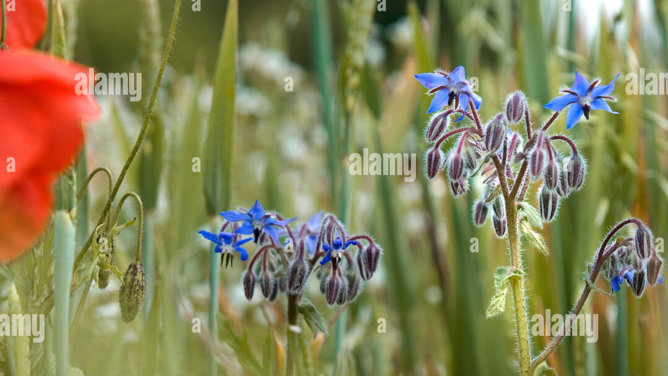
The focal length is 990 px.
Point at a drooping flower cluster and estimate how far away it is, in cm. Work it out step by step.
Location: (295, 254)
Edges: (198, 231), (375, 270)
Size in the image = √((375 - 198)² + (270 - 231)²) = 181 px
Actual size ≈ 6.5 cm
Depth = focal length · actual size / size in the image = 990 · 6.5 / 181 = 35.6 cm
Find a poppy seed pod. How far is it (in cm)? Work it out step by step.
Location: (132, 292)
Edges: (127, 321), (136, 263)
Size in the image = √((136 - 127)² + (321 - 263)²) = 59 px
Actual size ≈ 2.0 cm
Depth = focal length · actual size / size in the image = 990 · 2.0 / 59 = 33.6 cm
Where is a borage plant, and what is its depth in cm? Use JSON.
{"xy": [519, 216], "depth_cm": 34.1}
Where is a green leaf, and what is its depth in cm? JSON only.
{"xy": [222, 115], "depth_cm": 37.2}
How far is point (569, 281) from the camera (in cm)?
42.4
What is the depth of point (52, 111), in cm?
26.4
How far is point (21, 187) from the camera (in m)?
0.266
